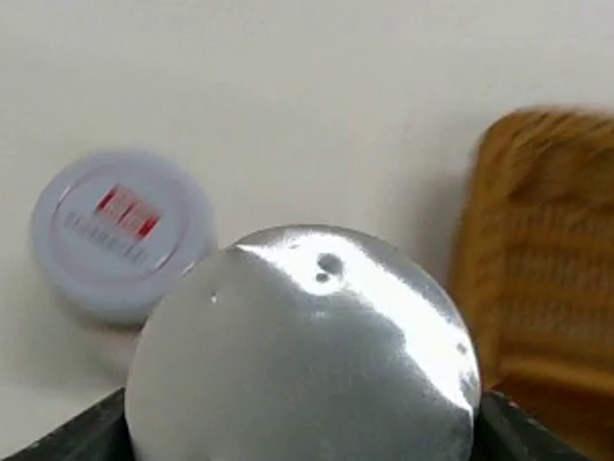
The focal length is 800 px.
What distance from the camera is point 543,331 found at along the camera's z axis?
1.192 feet

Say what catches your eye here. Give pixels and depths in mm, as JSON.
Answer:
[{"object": "silver-lidded jar", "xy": [304, 408], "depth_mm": 128}]

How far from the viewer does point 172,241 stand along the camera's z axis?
0.278 m

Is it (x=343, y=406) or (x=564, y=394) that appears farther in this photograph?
(x=564, y=394)

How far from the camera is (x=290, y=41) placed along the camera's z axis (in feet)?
1.440

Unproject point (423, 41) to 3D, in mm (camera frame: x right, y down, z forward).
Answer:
(64, -102, 445)

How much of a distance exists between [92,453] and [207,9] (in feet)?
1.198

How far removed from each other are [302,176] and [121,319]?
0.502 feet

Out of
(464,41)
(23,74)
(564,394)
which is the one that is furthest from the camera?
(464,41)

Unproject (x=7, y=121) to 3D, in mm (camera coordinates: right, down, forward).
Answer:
(-148, -53, 405)

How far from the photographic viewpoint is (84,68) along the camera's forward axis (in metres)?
0.422

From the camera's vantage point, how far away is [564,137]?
0.351 meters

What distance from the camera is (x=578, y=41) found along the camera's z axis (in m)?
0.453

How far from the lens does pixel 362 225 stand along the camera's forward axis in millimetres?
391

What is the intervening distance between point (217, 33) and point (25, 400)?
0.215 metres

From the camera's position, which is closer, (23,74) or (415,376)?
(415,376)

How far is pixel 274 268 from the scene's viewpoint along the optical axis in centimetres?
13.8

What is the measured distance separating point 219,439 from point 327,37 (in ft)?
1.130
